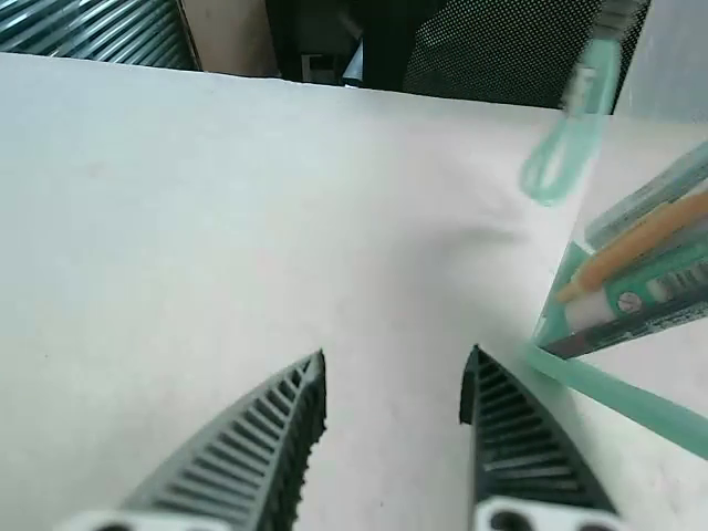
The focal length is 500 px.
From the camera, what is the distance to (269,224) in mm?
299

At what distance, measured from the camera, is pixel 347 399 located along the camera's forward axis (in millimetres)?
218

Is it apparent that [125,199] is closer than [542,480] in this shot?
No

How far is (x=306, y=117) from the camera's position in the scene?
14.96 inches

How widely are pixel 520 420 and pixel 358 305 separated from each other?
16.2 centimetres

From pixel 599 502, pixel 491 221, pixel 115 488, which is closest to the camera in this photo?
pixel 599 502

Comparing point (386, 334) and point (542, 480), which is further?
point (386, 334)

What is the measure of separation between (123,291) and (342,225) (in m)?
0.125

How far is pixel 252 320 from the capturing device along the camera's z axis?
249 millimetres

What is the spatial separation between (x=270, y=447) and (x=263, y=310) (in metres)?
0.161

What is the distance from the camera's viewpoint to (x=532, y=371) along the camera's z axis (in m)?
0.226

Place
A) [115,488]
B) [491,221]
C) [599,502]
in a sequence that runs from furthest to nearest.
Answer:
[491,221], [115,488], [599,502]

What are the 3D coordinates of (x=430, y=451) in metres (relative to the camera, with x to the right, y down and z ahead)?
(0.031, 0.077, 0.202)

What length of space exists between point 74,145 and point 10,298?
0.144 m

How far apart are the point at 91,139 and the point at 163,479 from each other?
1.138ft

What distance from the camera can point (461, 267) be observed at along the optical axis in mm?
269

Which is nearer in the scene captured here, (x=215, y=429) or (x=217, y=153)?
(x=215, y=429)

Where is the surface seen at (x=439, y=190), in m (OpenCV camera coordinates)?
(0.054, -0.045, 0.315)

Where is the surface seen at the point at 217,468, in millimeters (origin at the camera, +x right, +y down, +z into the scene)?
(-24, 37, 89)

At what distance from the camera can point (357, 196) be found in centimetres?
31.4

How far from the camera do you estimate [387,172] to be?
33.0 centimetres

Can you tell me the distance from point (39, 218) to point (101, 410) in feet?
0.503

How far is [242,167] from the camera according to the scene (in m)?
0.338
